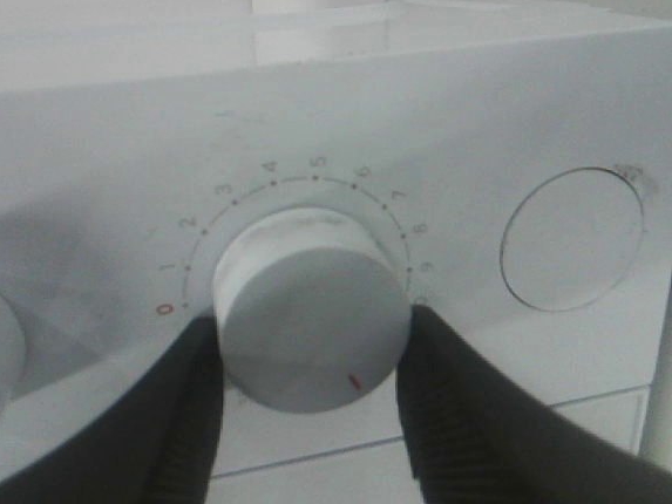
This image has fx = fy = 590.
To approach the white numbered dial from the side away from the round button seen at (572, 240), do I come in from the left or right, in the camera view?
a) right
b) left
b
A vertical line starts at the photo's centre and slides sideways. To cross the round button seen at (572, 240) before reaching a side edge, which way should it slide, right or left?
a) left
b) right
b
